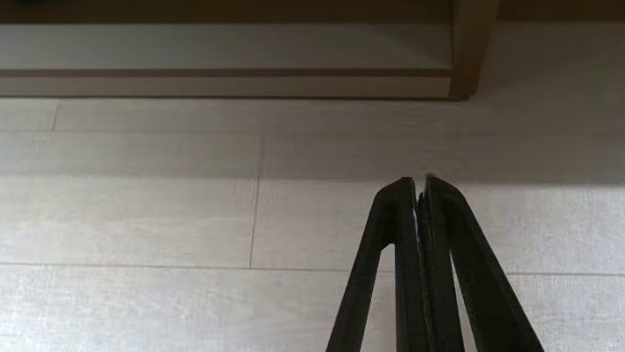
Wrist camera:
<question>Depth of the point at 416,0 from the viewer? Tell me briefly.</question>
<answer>76.7 centimetres.</answer>
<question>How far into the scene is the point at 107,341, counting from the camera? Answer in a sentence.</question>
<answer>It's 71.8 centimetres away.</answer>
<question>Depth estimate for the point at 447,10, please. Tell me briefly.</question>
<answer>About 75.5 centimetres.</answer>
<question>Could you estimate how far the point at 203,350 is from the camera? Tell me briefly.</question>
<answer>About 69.7 centimetres.</answer>
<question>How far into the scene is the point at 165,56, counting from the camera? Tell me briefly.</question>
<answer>Roughly 78.3 centimetres.</answer>
